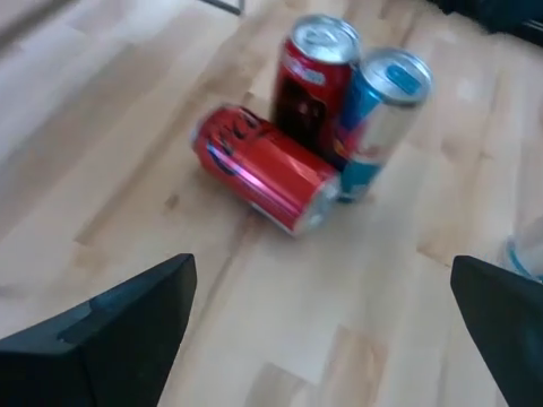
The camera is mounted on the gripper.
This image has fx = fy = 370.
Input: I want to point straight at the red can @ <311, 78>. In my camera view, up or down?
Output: up
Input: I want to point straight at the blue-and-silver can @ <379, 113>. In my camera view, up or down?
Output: up
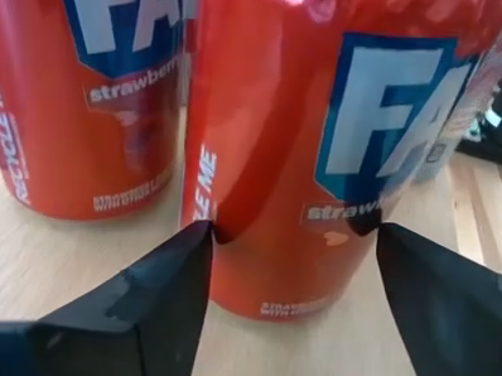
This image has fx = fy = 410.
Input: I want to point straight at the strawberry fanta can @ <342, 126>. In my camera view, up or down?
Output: up
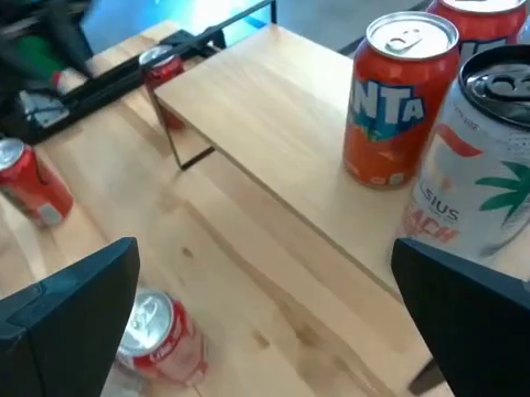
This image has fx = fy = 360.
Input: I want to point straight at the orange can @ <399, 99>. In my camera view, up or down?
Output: up
